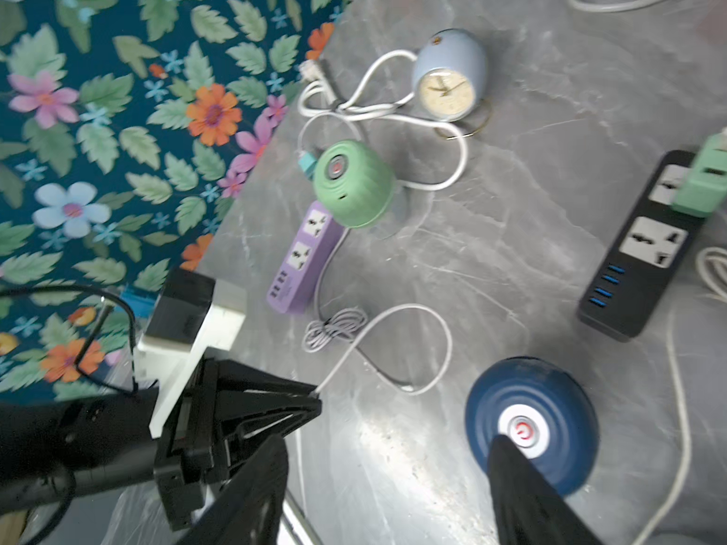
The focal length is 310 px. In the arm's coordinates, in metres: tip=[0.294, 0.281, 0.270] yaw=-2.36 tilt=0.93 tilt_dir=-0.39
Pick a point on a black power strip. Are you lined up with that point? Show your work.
Black power strip: at (643, 253)
Spot straight below the gripper: (477, 427)
Gap right in the image: about 0.134 m
Gap up in the image: about 0.126 m
Image right, in the arm's axes = (cos(yaw), sin(yaw)) = (cos(-2.36), sin(-2.36)) = (-0.710, -0.704)
Image up, in the arm's axes = (-sin(yaw), cos(yaw)) = (0.704, -0.710)
Move = gap right * image right + gap up * image up = 0.134 * (-0.710, -0.704) + 0.126 * (0.704, -0.710) = (-0.006, -0.184) m
Goal = tip + move = (0.294, 0.281) + (-0.006, -0.184) = (0.288, 0.097) m
Distance to move = sqrt((-0.006)^2 + (-0.184)^2) = 0.184 m
Lined up (within 0.02 m)? 0.184 >= 0.02, so no
